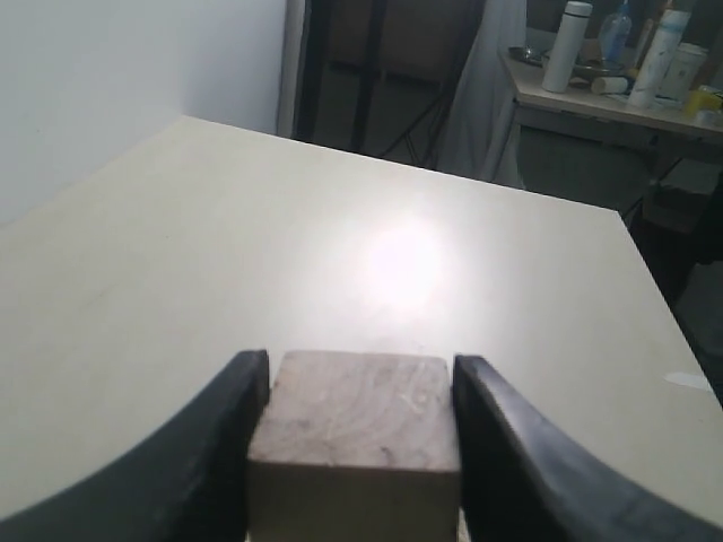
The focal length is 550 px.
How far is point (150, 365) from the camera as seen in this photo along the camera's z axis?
0.42 m

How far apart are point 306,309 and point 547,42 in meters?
2.32

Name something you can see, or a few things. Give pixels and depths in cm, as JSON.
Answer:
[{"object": "bottles", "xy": [564, 45], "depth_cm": 152.8}]

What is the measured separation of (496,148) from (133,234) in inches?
65.27

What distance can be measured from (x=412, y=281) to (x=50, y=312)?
1.091 ft

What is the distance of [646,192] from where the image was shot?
2.36 meters

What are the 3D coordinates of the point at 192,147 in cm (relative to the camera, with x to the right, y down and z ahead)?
(-23.2, -13.7, 77.9)

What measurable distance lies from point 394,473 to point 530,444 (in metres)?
0.02

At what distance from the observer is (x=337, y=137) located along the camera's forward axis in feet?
9.37

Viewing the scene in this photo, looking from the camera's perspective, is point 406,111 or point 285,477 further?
point 406,111

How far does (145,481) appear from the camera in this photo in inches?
2.69

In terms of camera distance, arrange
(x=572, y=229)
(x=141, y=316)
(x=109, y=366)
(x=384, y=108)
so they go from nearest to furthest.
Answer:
1. (x=109, y=366)
2. (x=141, y=316)
3. (x=572, y=229)
4. (x=384, y=108)

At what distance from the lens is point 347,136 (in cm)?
289.2

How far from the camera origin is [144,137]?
2.528 feet

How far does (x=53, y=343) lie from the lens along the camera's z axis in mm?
423

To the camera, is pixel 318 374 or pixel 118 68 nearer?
pixel 318 374

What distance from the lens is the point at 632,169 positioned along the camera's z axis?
287.9 centimetres

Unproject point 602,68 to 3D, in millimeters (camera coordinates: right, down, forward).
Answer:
(732, -533, 1687)
